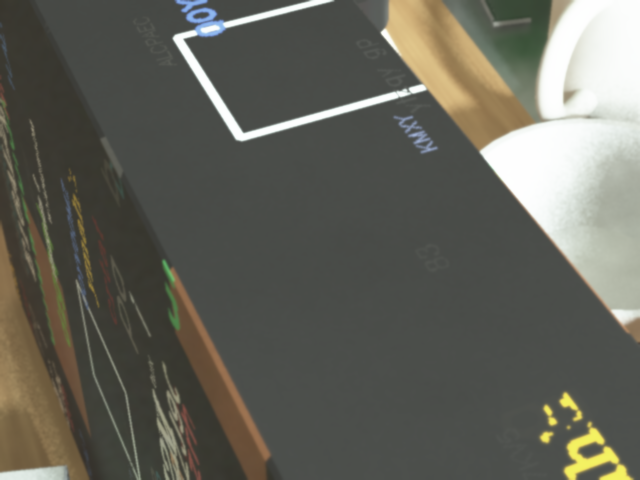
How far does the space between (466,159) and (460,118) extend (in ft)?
1.154

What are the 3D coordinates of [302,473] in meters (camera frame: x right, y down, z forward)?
(-0.002, 0.031, 0.183)

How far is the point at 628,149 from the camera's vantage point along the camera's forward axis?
1.699ft

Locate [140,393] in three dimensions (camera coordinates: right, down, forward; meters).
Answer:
(-0.036, 0.031, 0.278)

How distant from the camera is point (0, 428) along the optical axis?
1.507 ft

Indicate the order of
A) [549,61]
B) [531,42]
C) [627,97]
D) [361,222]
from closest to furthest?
[361,222] < [549,61] < [627,97] < [531,42]

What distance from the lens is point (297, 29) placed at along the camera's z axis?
10.16 inches

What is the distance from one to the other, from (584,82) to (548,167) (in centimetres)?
4.7

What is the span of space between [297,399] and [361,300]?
0.069 ft

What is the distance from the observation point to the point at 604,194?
0.523m

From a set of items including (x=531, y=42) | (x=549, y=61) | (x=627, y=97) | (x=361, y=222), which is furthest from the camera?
(x=531, y=42)

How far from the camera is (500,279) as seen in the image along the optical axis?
20.9 cm

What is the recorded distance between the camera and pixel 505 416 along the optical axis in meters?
0.189

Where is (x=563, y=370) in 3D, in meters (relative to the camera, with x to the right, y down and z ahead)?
(0.034, 0.018, 0.195)

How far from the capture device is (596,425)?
0.617ft

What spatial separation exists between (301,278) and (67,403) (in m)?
0.246

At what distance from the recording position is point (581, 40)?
21.14 inches

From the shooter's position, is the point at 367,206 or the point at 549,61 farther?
the point at 549,61

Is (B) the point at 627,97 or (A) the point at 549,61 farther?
(B) the point at 627,97

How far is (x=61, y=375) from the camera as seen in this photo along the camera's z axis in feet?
1.414

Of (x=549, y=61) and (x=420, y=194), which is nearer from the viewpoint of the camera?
(x=420, y=194)

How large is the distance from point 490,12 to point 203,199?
432 mm

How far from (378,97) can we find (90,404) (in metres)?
0.165
